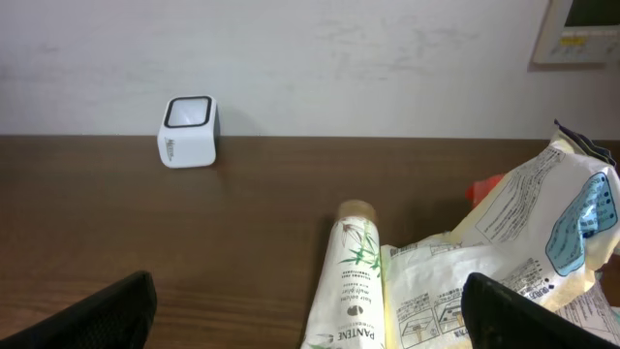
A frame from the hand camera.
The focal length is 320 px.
Prompt: how far is pixel (31,79) from pixel (366,107) in real life
Response: 654 mm.

Prompt: Which is closer to the camera if you compare pixel (175,250) and pixel (444,163)?
Response: Pixel (175,250).

Prompt: Let me know the depth of pixel (366,107).
Response: 592 mm.

Prompt: So how far is pixel (444,163) from pixel (175,250)?
Response: 426 mm.

Prompt: Depth reading at pixel (463,149)?
Response: 565 mm.

Prompt: Pixel (275,190) and pixel (313,76): which one is nearer to the camera?
Response: Pixel (275,190).

Prompt: Estimate how far from the lens pixel (31,79) is.
Response: 609 mm.

